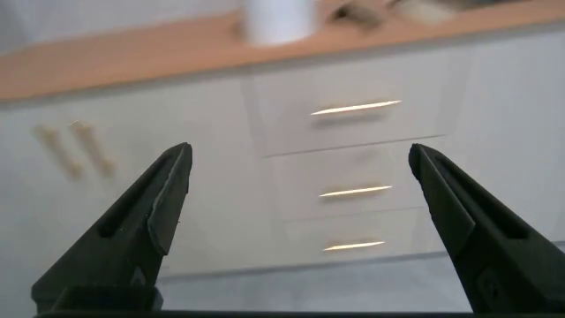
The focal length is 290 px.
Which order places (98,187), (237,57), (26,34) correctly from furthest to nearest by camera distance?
(26,34), (98,187), (237,57)

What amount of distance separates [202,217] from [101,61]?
1.460 feet

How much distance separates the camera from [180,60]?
0.55 m

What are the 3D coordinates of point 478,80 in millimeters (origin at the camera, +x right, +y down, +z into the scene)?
(379, -146, 551)

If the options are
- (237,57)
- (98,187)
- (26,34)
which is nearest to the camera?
(237,57)

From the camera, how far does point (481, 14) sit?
54.6cm

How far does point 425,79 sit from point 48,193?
0.92m

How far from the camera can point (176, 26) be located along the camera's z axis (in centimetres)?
87.7

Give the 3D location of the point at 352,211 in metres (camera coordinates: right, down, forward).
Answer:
(0.191, 0.144, 0.772)

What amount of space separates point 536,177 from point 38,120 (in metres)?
1.15

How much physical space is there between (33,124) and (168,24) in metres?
0.53

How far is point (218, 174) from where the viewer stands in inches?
27.33

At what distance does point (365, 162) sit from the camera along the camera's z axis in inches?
26.40

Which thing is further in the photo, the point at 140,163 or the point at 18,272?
the point at 18,272

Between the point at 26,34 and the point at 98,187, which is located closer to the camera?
the point at 98,187

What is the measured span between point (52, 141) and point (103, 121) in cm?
14.0

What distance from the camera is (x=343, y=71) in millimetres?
537

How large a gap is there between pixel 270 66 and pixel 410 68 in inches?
10.11

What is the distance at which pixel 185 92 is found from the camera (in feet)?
1.84

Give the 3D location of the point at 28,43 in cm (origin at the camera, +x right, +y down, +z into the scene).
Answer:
(-85.1, -38.3, 97.4)

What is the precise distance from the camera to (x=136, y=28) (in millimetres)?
962

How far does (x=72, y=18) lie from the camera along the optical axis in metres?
1.02
